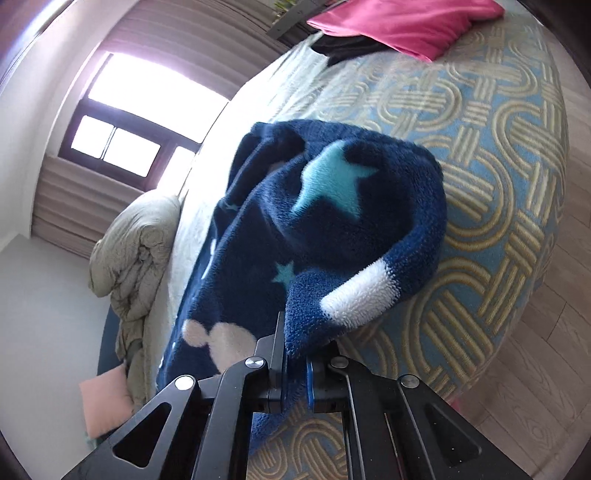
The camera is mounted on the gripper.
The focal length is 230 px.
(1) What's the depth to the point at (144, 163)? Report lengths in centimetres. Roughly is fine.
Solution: About 217 cm.
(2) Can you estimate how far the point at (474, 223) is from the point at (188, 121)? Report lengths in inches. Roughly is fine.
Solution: About 119 in apart.
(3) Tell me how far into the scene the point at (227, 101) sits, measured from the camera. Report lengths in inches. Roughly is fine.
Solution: Somewhere near 88 in.
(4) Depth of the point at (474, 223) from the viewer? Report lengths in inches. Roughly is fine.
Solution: Depth: 4 in.
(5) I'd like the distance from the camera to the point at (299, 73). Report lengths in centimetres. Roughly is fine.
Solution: Close to 42 cm.
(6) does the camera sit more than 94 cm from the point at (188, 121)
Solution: yes
